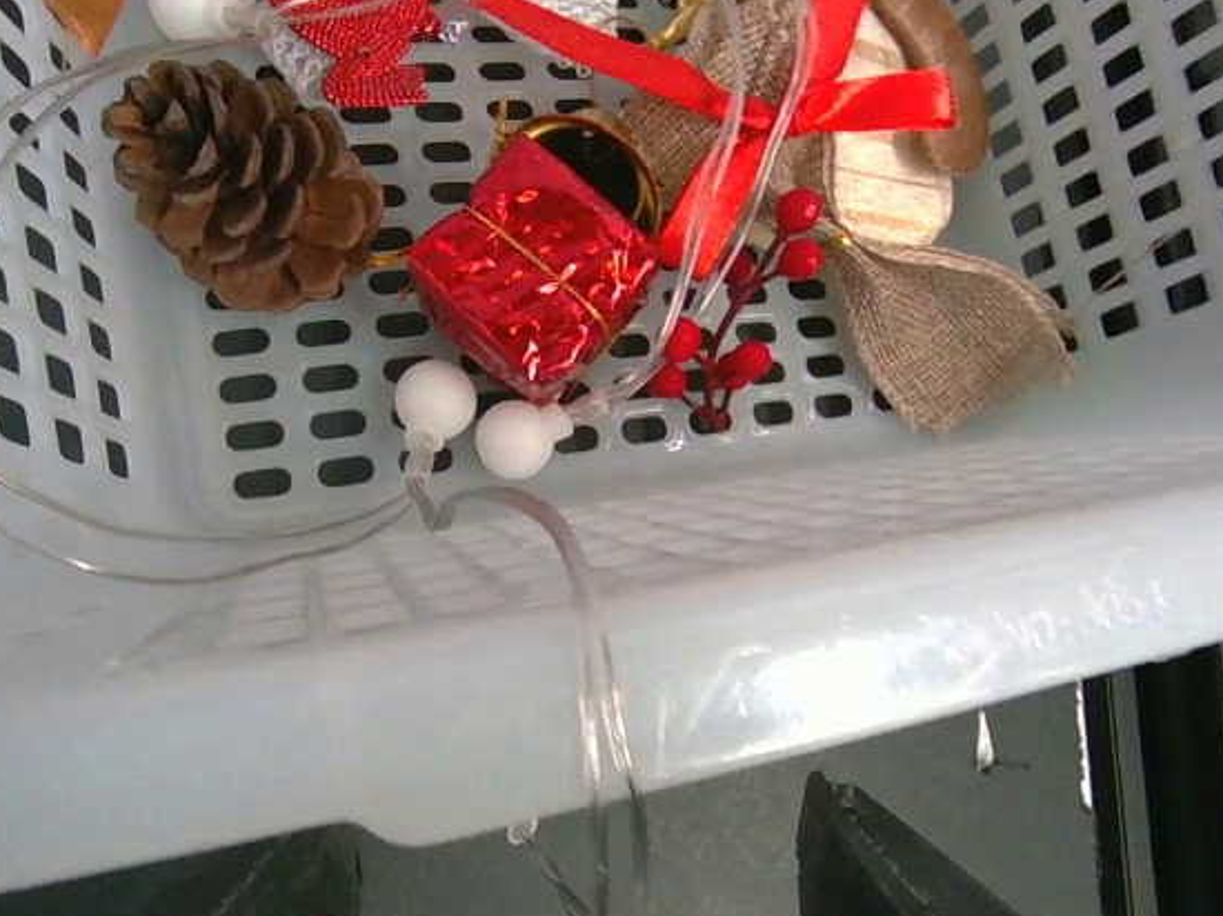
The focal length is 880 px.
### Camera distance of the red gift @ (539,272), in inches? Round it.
6 inches.

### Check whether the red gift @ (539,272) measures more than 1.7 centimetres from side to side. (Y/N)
Y.

